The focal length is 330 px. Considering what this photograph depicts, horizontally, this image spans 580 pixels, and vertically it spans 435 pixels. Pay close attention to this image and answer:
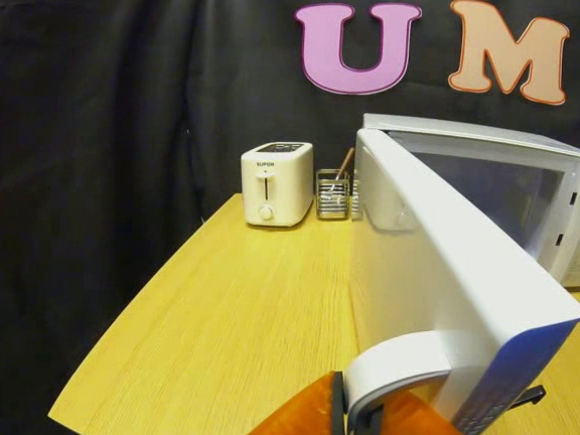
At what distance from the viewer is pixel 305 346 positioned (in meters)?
0.340

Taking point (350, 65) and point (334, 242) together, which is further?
point (350, 65)

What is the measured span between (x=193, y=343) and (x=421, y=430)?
1.056 feet

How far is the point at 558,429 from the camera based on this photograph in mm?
160

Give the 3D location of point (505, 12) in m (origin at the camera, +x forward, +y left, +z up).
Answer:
(0.508, -0.486, 0.608)

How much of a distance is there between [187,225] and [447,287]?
89.1 centimetres

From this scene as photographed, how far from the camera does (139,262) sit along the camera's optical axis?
0.727 m

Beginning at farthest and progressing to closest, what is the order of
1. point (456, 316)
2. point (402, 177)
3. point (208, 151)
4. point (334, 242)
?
1. point (208, 151)
2. point (334, 242)
3. point (402, 177)
4. point (456, 316)

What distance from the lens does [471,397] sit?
0.075 m

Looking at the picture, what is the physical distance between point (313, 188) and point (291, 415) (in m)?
0.654

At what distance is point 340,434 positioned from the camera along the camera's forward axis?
3.27 inches

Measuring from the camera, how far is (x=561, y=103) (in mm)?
576

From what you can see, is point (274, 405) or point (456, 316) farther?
point (274, 405)

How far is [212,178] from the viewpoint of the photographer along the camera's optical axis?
2.967 feet

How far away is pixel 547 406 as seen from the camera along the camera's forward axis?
19.3 centimetres

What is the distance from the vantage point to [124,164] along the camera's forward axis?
65.5 centimetres

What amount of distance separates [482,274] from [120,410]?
352 millimetres

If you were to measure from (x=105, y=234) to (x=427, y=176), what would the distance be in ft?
2.047

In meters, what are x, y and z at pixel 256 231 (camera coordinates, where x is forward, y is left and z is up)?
(0.644, 0.068, -0.030)

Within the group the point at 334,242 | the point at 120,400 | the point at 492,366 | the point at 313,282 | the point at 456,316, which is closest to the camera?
the point at 492,366

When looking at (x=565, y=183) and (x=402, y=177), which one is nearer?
(x=402, y=177)

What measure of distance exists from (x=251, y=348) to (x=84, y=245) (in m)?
0.427

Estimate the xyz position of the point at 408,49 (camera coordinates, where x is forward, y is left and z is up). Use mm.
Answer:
(645, -259, 470)
